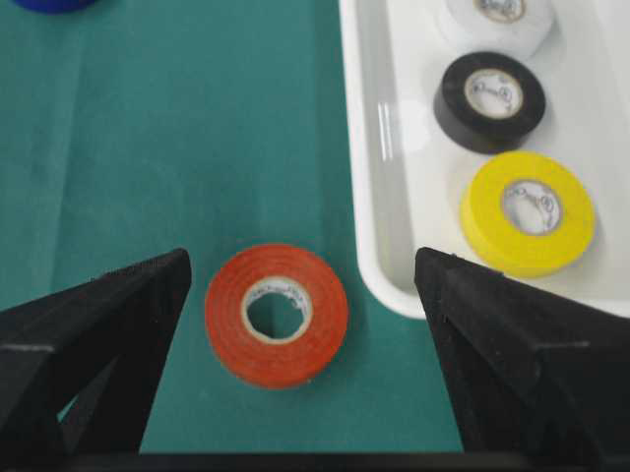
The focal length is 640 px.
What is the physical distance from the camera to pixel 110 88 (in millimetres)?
390

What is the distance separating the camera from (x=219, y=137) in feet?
1.263

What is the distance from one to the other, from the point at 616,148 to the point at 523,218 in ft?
0.315

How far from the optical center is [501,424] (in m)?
0.118

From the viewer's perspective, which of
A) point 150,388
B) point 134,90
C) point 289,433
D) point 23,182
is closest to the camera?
point 150,388

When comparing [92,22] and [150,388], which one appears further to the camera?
[92,22]

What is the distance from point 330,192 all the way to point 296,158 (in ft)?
0.097

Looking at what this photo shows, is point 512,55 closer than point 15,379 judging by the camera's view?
No

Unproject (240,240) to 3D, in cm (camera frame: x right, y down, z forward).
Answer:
(-3.9, -0.3, 35.8)

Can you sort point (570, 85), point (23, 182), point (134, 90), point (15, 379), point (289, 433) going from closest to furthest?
point (15, 379), point (289, 433), point (23, 182), point (134, 90), point (570, 85)

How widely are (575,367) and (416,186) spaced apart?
308 mm

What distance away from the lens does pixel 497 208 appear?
36.4 cm

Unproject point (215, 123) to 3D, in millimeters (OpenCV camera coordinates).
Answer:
(-58, -74, 388)

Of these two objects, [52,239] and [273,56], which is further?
[273,56]

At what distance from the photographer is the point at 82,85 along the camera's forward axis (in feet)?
1.276

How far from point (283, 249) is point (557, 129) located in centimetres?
20.5

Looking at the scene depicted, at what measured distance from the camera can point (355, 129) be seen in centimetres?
35.0

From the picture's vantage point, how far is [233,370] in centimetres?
31.2

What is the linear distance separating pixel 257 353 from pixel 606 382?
0.810 ft

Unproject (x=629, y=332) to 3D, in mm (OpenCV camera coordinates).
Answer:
(46, 13, 93)

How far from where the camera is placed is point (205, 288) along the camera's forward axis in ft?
1.129

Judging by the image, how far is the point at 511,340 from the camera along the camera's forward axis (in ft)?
0.318

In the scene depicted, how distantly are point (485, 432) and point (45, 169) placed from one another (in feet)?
1.036
